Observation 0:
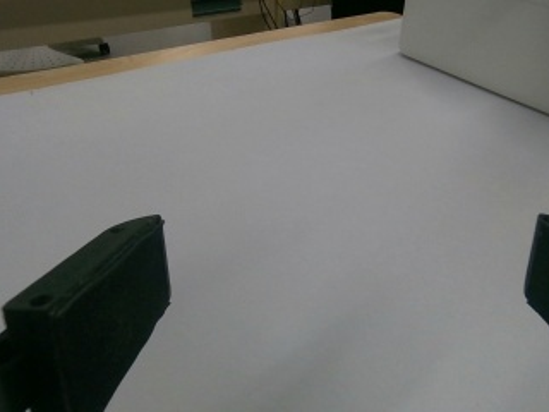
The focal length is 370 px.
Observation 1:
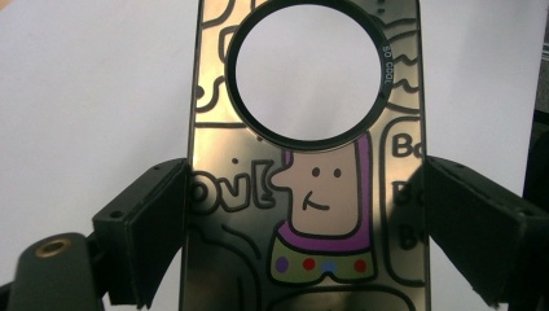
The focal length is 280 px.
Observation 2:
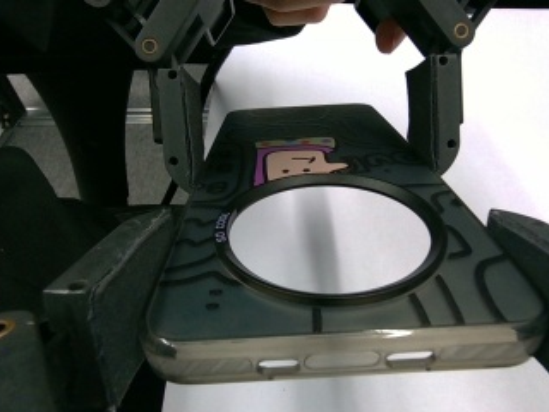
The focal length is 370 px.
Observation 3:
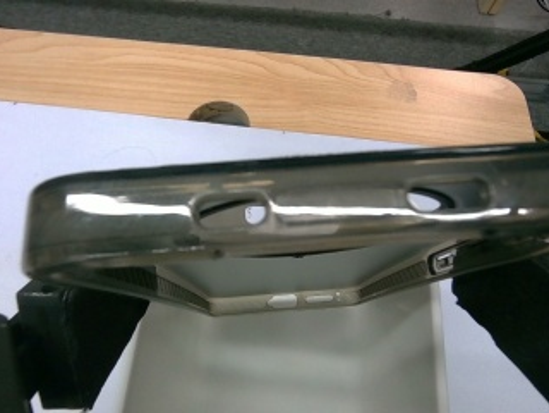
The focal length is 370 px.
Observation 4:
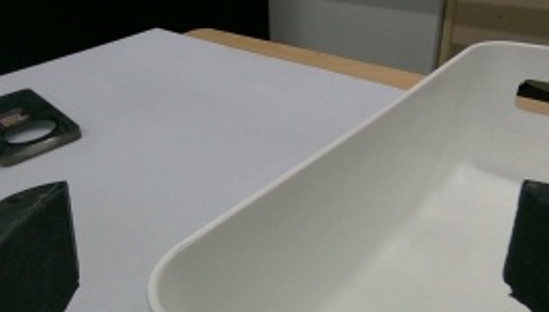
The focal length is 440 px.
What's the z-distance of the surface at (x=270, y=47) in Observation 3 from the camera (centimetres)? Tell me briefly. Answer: It's roughly 121 centimeters from the lens.
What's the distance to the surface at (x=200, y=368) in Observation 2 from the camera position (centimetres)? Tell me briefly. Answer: Depth: 7 centimeters.
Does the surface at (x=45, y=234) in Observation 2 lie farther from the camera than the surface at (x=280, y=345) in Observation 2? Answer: Yes.
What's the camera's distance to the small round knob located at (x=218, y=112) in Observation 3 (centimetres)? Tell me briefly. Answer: The camera is 31 centimeters from the small round knob located at (x=218, y=112) in Observation 3.
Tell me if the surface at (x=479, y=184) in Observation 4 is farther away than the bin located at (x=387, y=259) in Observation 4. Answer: Yes.
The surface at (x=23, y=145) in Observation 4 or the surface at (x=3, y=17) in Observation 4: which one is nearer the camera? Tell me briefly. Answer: Looks like the surface at (x=23, y=145) in Observation 4.
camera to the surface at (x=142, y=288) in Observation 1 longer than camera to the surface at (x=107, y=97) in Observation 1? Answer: No.
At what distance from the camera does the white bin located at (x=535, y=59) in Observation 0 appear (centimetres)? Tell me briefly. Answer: Roughly 32 centimeters.
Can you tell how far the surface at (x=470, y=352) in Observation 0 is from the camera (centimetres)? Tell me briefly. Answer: The surface at (x=470, y=352) in Observation 0 sits about 16 centimeters away.
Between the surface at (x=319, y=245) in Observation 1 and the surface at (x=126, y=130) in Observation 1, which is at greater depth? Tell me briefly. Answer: The surface at (x=126, y=130) in Observation 1.
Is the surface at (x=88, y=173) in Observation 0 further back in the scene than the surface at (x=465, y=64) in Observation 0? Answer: No.
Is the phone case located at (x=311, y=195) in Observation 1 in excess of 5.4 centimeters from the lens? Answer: Yes.
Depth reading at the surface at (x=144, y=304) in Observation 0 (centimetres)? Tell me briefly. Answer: I'd estimate 8 centimeters.
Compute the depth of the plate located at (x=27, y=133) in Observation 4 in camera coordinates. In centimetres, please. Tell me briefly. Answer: Depth: 43 centimeters.
